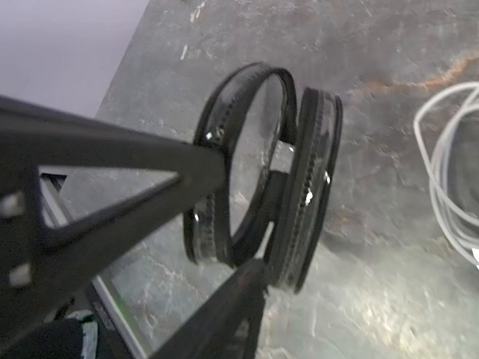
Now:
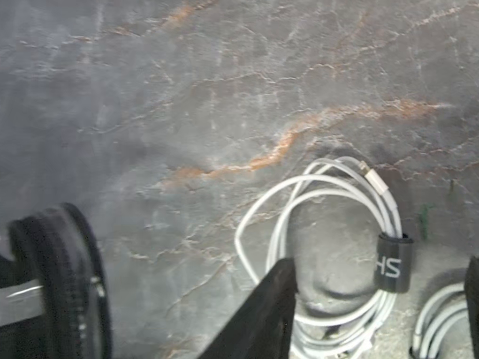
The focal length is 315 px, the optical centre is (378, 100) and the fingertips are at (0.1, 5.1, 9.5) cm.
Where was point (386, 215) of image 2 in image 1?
out of view
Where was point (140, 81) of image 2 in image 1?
[348, 14]
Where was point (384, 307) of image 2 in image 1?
out of view
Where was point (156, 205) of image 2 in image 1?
[347, 106]
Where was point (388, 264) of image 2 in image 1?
out of view
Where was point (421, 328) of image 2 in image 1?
out of view
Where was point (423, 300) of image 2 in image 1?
out of view
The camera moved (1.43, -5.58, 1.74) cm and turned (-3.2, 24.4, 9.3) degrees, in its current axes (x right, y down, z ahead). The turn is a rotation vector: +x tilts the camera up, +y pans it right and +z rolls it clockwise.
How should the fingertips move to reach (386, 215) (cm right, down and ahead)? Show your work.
Match in image 1: out of view, so can't triangulate
Estimated depth ~ 16.2 cm
Right of the camera ~ 0.5 cm
Down from the camera ~ 5.5 cm
Offset = (right, down, depth) - fingertips = (0.5, 5.5, 16.2) - (0.1, 5.1, 9.5) = (0.4, 0.4, 6.7) cm
Would closing now pinch that exact spot? no
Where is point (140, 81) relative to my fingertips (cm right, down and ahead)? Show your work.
Match in image 1: (348, 14)
Lens distortion: small, but non-square pixels can throw off triangulation
Estimated depth ~ 20.8 cm
Right of the camera = (x - centre x) * depth / focal length = (140 - 378) * 20.8 / 315 = -15.7 cm
Down from the camera = (y - centre y) * depth / focal length = (81 - 100) * 20.8 / 315 = -1.3 cm
Offset = (right, down, depth) - fingertips = (-15.7, -1.3, 20.8) - (0.1, 5.1, 9.5) = (-15.8, -6.4, 11.3) cm
Would closing now pinch that exact spot? no
